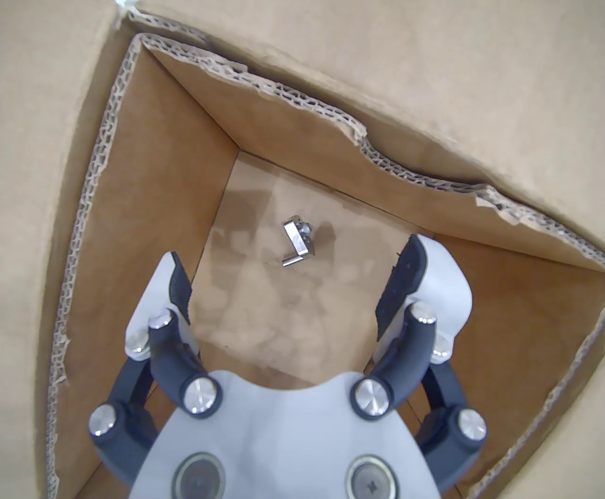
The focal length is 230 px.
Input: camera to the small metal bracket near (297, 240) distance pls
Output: Looks like 213 millimeters.
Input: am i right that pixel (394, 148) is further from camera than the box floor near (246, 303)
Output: no
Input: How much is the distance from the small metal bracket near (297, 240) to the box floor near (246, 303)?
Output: It's about 93 millimeters.
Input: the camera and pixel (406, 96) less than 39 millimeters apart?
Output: no
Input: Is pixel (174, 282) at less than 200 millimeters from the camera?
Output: yes
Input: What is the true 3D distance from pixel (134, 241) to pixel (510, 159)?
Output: Roughly 174 millimeters in a straight line.
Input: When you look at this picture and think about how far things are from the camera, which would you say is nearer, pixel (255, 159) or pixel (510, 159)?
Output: Pixel (510, 159), it seems.
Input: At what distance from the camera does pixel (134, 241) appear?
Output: About 124 millimeters.
